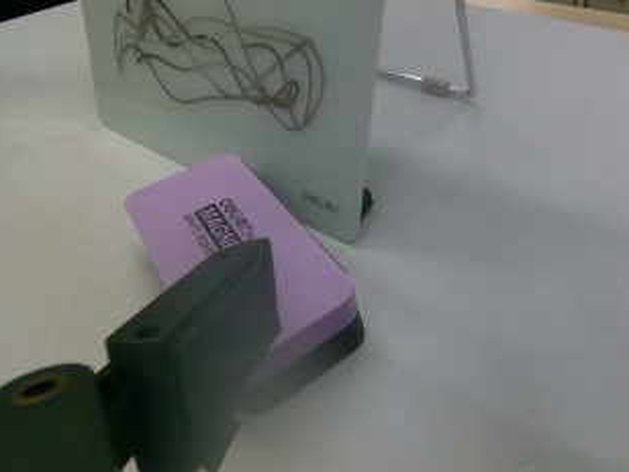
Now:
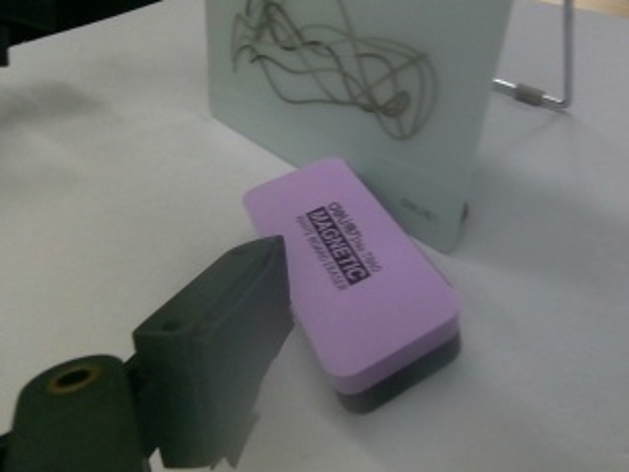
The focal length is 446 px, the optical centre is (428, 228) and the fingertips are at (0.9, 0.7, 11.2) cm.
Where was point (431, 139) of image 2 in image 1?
[324, 127]
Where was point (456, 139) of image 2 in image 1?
[348, 125]
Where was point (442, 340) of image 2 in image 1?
[340, 327]
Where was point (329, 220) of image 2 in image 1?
[220, 217]
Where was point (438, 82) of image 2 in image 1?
[324, 68]
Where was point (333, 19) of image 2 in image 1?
[217, 9]
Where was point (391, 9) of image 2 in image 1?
out of view
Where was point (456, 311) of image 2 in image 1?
[350, 296]
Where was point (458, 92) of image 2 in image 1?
[345, 77]
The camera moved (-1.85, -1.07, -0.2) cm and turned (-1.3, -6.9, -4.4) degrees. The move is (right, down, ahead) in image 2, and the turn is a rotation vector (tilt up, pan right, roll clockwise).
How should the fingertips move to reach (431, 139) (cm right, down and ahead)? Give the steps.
In image 1: (324, 127)
Lens distortion: small
With the camera's turn undone = (324, 127) rotated by (1.3, 6.9, 4.4) degrees = (387, 113)
Parallax in x = 387 − 431 = -44 px
Pixels from centre = 387 − 428 = -41 px
Depth = (focal length × move right − pixels from centre × move ahead) / parallax = (446 × (-1.85) − (-41) × (-0.2)) / (-44) = (-825.1 − 8.2) / (-44) = -833.3 / (-44) = 18.9 cm
Right of the camera = (x − centre x) × depth / focal length = (431 − 428) × 18.9 / 446 = 0.1 cm
Down from the camera = (y − centre y) × depth / focal length = (139 − 228) × 18.9 / 446 = -3.8 cm
From the fingertips = (right, down, depth) − fingertips = (0.1, -3.8, 18.9) − (0.9, 0.7, 11.2) = (-0.8, -4.5, 7.7) cm
Between the fingers? no
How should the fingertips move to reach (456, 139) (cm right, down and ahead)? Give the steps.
In image 1: (348, 125)
Lens distortion: small
With the camera's turn undone = (348, 125) rotated by (1.3, 6.9, 4.4) degrees = (411, 112)
Parallax in x = 411 − 456 = -45 px
Pixels from centre = 411 − 428 = -17 px
Depth = (focal length × move right − pixels from centre × move ahead) / parallax = (446 × (-1.85) − (-17) × (-0.2)) / (-45) = (-825.1 − 3.4) / (-45) = -828.5 / (-45) = 18.4 cm
Right of the camera = (x − centre x) × depth / focal length = (456 − 428) × 18.4 / 446 = 1.2 cm
Down from the camera = (y − centre y) × depth / focal length = (139 − 228) × 18.4 / 446 = -3.7 cm
From the fingertips = (right, down, depth) − fingertips = (1.2, -3.7, 18.4) − (0.9, 0.7, 11.2) = (0.3, -4.4, 7.2) cm
Between the fingers? no
